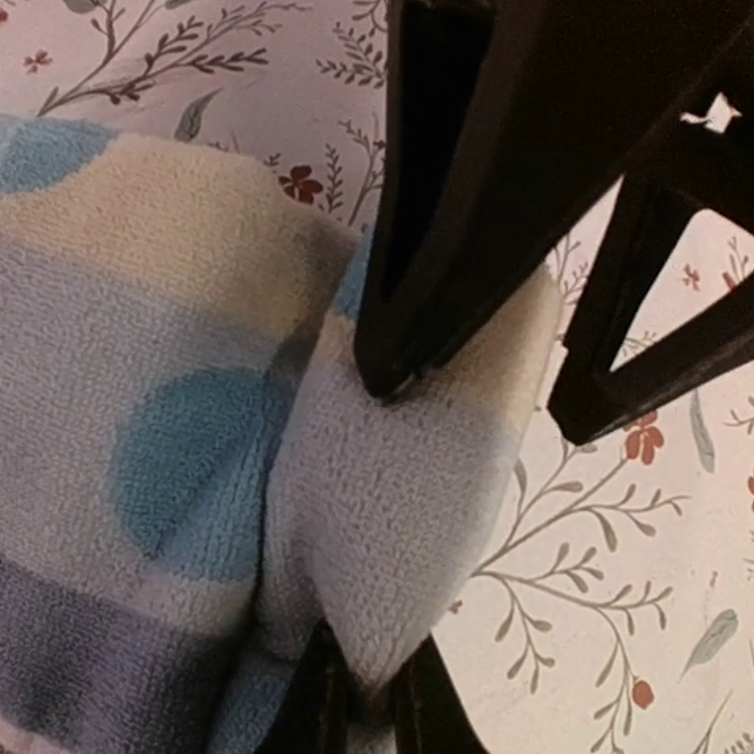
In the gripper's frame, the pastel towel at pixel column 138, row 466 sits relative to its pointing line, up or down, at 0.03 m up.
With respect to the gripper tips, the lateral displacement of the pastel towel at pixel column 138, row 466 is 0.04 m left.
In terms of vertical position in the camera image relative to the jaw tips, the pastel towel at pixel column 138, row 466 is further up.
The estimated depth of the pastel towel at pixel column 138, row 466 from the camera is 0.09 m.
